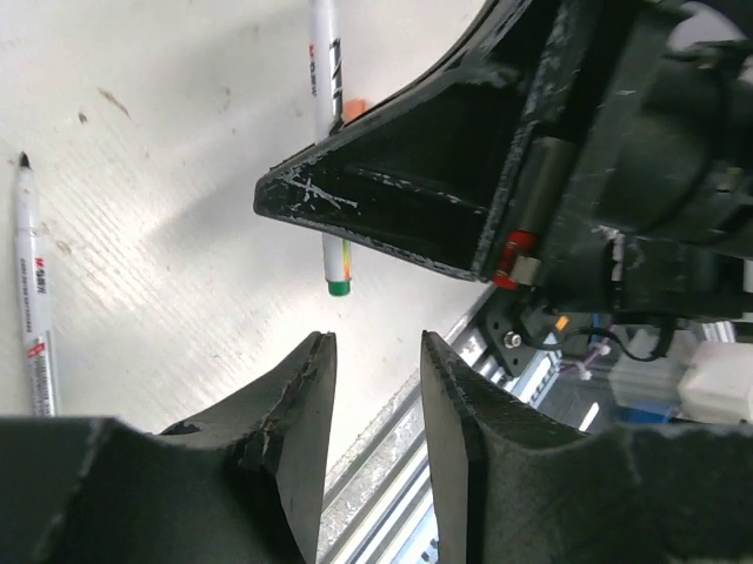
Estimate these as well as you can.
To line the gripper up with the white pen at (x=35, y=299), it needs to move 14.4 centimeters left.
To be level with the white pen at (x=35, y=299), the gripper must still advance 3.5 centimeters.
